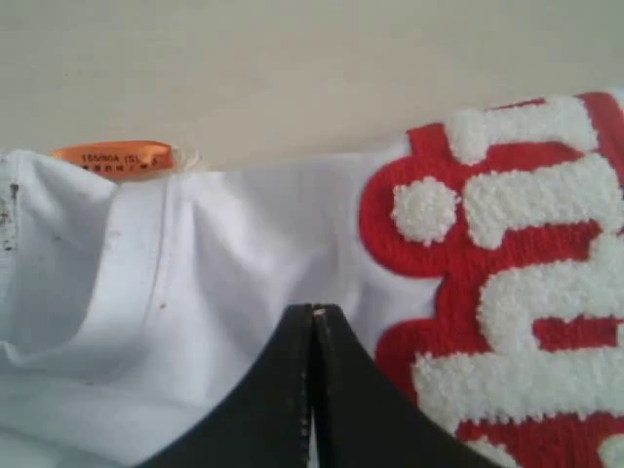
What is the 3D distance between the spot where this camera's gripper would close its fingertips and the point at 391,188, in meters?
0.052

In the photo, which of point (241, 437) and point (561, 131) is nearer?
point (241, 437)

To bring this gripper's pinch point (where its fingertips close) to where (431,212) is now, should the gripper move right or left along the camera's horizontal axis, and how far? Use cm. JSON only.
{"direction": "right", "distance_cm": 3.3}

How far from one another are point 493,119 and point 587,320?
6.3 centimetres

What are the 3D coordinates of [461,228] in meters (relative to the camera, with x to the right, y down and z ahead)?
(0.043, 0.005, 0.136)

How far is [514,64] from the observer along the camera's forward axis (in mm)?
202

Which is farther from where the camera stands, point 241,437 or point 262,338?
point 262,338

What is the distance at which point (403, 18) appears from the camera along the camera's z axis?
0.691 feet

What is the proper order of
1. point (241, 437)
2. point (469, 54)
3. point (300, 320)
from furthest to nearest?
point (469, 54)
point (300, 320)
point (241, 437)

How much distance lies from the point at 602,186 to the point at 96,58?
0.201 metres

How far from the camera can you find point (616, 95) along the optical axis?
0.150 metres

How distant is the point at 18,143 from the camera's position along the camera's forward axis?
0.667 feet

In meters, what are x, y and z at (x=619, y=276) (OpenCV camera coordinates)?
(0.083, 0.017, 0.130)

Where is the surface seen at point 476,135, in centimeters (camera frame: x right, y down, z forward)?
(5.0, -2.4, 14.6)

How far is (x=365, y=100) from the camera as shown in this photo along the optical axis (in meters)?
0.202

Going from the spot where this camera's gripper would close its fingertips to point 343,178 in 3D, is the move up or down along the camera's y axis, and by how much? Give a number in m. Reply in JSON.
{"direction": "up", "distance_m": 0.043}

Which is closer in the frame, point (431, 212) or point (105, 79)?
point (431, 212)

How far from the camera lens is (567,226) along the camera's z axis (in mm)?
134

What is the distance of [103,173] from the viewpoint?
192mm

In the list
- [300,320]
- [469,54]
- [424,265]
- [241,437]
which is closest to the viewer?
[241,437]

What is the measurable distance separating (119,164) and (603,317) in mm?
173

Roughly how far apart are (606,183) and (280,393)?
0.112 meters

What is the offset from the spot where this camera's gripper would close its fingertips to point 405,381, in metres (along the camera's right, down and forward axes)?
(0.024, 0.014, 0.010)

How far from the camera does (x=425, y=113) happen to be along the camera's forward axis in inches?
7.83

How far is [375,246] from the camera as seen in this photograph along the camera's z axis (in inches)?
5.55

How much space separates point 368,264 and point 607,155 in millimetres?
75
